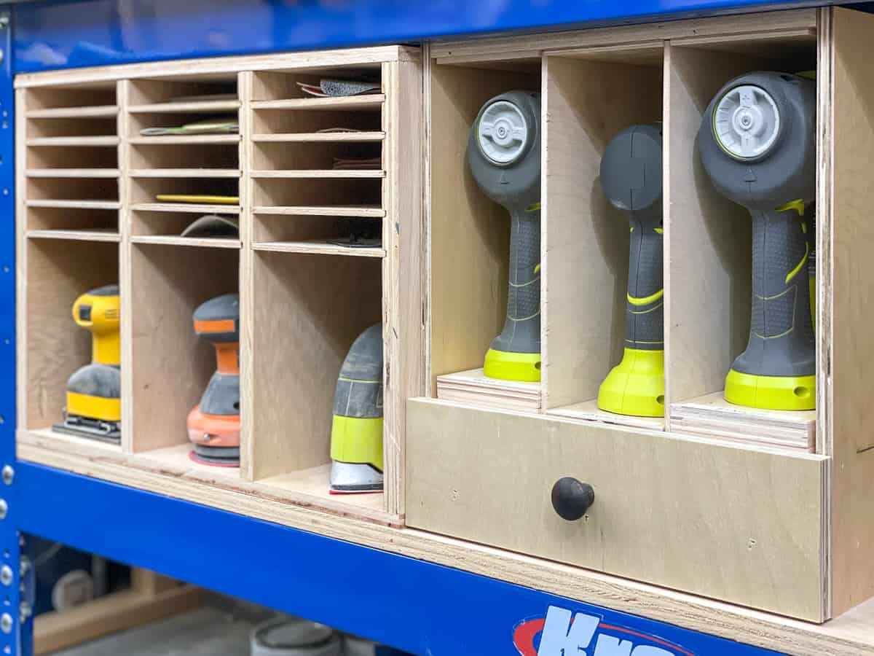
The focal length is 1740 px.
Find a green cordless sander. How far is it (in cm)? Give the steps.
Pixel: (782, 227)
Endpoints: (759, 73), (782, 408)
Size in the image = sqrt((782 - 759)^2 + (408 - 73)^2) = 336 px
Real size: about 24.7 cm
Depth = focal length * real size / size in the image = 1740 * 24.7 / 336 = 127.9 cm
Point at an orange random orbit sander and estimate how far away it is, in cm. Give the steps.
Pixel: (221, 386)
Endpoints: (215, 465), (224, 294)
Size in the image = sqrt((224 - 215)^2 + (465 - 294)^2) = 171 px
Real size: about 15.9 cm
Depth = focal length * real size / size in the image = 1740 * 15.9 / 171 = 161.8 cm
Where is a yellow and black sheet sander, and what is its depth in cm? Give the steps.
Pixel: (100, 373)
Endpoints: (92, 436), (103, 286)
Size in the image = sqrt((103 - 92)^2 + (436 - 286)^2) = 150 px
Real size: about 14.7 cm
Depth = focal length * real size / size in the image = 1740 * 14.7 / 150 = 170.5 cm
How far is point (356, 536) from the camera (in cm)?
145.3
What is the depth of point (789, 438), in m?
1.247
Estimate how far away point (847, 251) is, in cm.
124.4
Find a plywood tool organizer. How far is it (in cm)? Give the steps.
Pixel: (261, 263)
Endpoints: (188, 64), (272, 498)
Size in the image = sqrt((272 - 188)^2 + (498 - 64)^2) = 442 px
Real size: about 40.4 cm
Depth = focal length * real size / size in the image = 1740 * 40.4 / 442 = 159.0 cm
